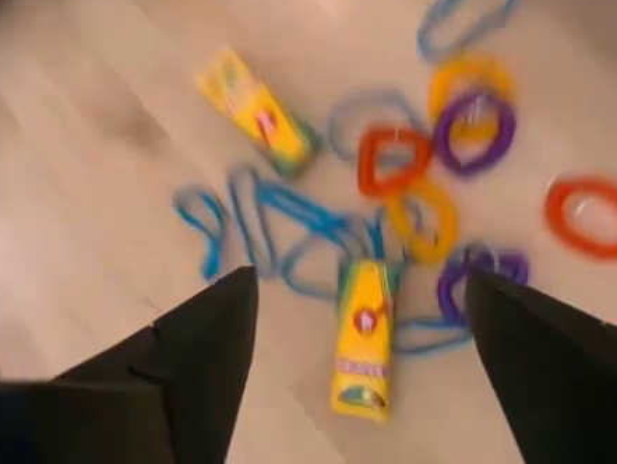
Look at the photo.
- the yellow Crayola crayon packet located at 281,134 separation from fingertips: 8 inches
